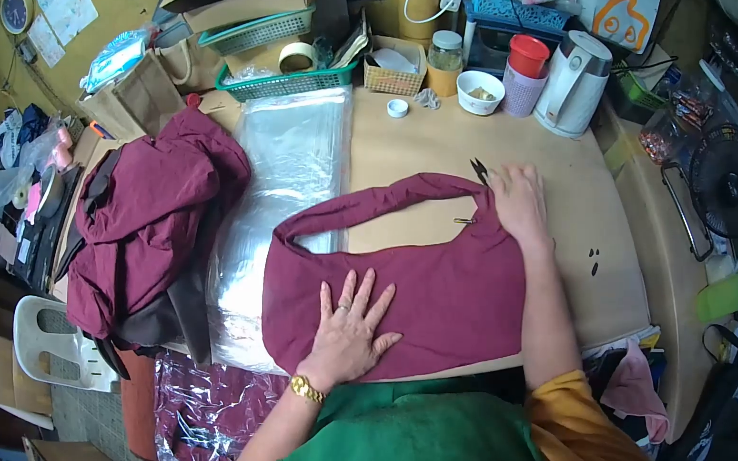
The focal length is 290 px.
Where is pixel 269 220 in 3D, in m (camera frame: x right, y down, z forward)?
(-0.167, -0.015, 0.477)

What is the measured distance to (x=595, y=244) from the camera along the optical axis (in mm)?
416

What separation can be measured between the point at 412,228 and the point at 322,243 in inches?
6.08

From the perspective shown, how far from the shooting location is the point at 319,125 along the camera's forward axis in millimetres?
545

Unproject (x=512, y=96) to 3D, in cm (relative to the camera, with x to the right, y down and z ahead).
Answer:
(29.7, -27.3, 50.6)

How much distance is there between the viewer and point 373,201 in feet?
1.453

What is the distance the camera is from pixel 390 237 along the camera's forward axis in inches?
19.50

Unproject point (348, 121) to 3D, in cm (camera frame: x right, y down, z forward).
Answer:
(-4.0, -21.4, 54.7)

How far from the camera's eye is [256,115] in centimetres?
57.0

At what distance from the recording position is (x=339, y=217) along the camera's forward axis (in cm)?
45.4

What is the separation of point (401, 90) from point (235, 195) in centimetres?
39.5

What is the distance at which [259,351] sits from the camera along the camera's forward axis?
40.5 cm

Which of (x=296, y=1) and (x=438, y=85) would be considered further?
(x=438, y=85)

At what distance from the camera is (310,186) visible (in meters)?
0.494

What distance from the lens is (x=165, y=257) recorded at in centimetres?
32.6

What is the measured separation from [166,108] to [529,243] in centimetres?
80.7

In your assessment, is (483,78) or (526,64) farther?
(483,78)

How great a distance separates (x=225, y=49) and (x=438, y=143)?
48.9 cm

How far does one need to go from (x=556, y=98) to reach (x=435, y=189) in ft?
0.974

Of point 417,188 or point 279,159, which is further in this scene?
point 279,159

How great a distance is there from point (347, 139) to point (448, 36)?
0.298 metres
